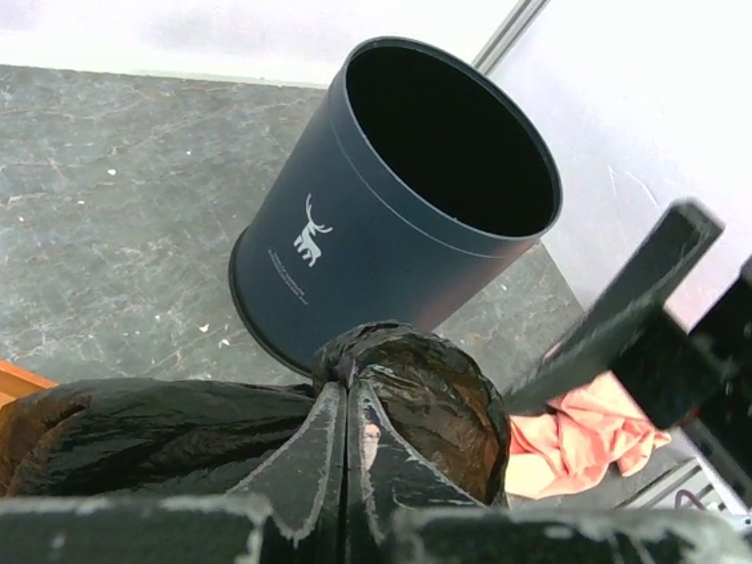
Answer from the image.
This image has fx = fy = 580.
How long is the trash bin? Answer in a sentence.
It comes to about 0.341 m.
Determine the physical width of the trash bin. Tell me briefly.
0.198 m or so.
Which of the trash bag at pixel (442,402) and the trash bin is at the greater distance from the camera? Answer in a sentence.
The trash bin, it's more distant.
